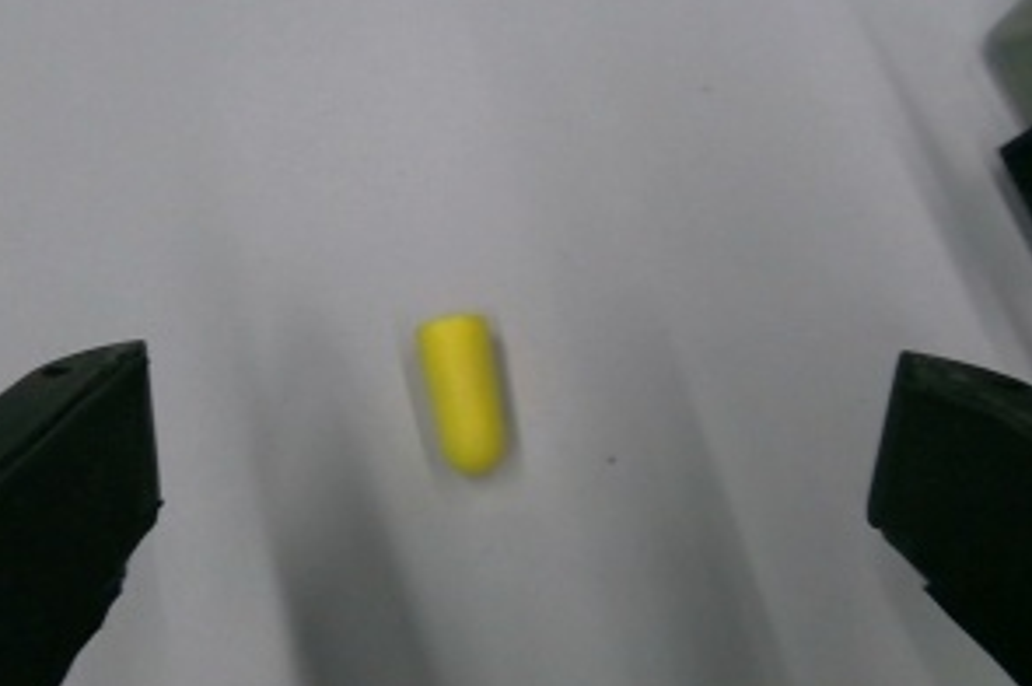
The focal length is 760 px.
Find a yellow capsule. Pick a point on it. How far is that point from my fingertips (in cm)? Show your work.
Where the fingertips would meet: pixel (496, 359), depth ~ 11.2 cm
Yellow capsule: pixel (463, 393), depth ~ 11.9 cm
Ahead = object depth - fingertip depth = 11.9 - 11.2 = 0.7 cm
Right of the fingertips ~ -0.5 cm
Down from the fingertips ~ 0.6 cm
Total distance = sqrt(ahead**2 + right**2 + down**2) = sqrt(0.7**2 + (-0.5)**2 + 0.6**2) = 1.0 cm
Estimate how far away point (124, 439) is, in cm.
8.1
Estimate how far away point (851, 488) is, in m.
0.12
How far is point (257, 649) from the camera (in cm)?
12.0
